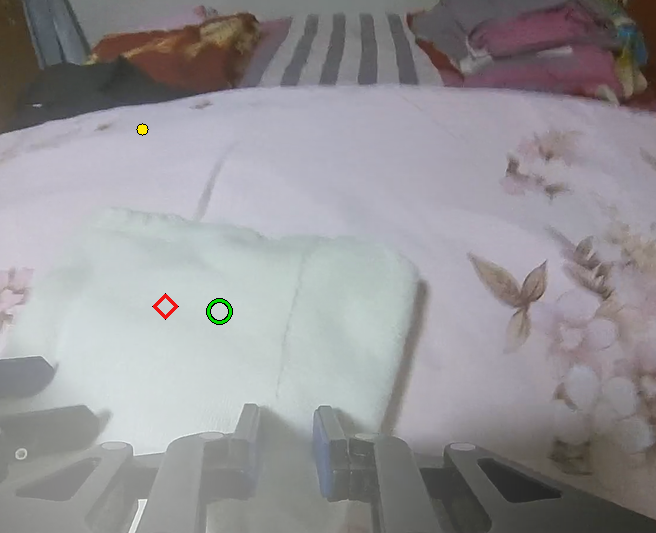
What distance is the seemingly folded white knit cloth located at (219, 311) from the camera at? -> The depth is 172 millimetres.
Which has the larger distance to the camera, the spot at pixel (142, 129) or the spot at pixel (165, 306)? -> The spot at pixel (142, 129) lies farther out.
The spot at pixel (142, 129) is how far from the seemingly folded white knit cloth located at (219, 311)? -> approx 285 millimetres
